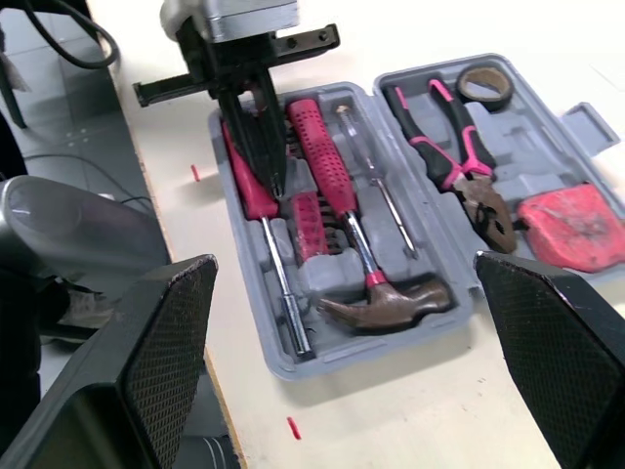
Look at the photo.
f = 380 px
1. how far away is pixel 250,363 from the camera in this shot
It's roughly 0.212 meters from the lens.
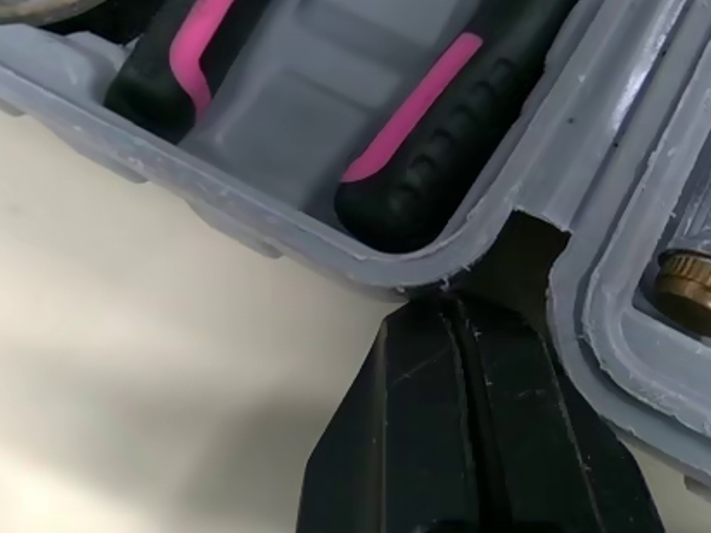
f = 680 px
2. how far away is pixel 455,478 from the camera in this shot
It's roughly 0.059 meters from the lens.
